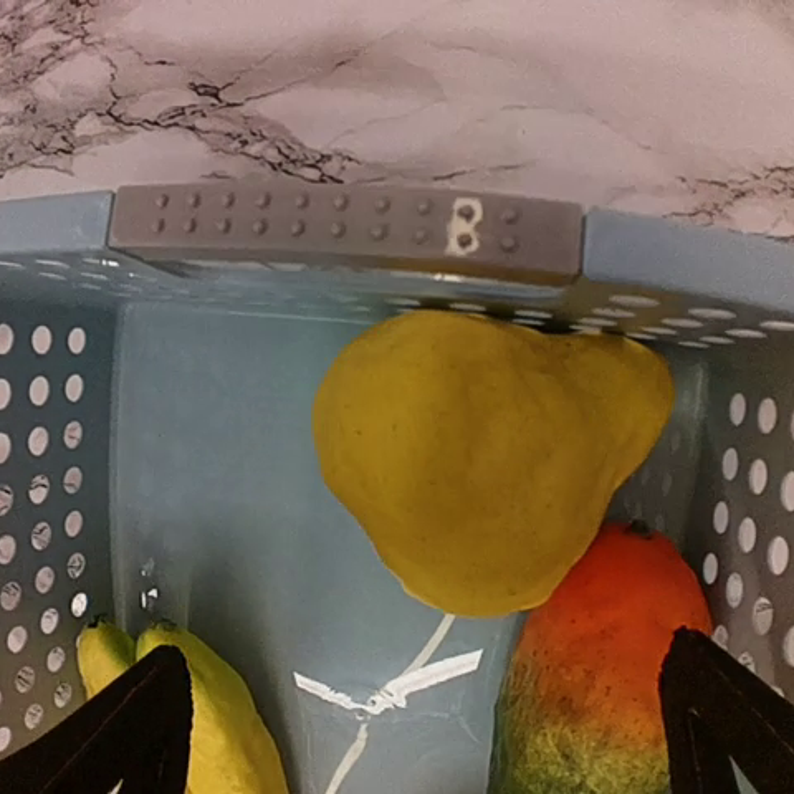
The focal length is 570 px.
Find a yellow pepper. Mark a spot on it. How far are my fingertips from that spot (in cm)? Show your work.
Where the fingertips would meet: at (422, 681), depth ≈ 9.4 cm
Yellow pepper: at (480, 463), depth ≈ 10.1 cm
Ahead = object depth − fingertip depth = 10.1 − 9.4 = 0.7 cm
Right of the fingertips ≈ 1.0 cm
Down from the fingertips ≈ -3.9 cm
Total distance = √(ahead² + right² + down²) = √(0.7² + 1.0² + (-3.9)²) = 4.1 cm
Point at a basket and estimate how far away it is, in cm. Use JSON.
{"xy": [0, 414], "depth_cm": 12.6}
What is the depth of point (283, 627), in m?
0.176
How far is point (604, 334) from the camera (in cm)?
13.3
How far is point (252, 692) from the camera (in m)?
0.179
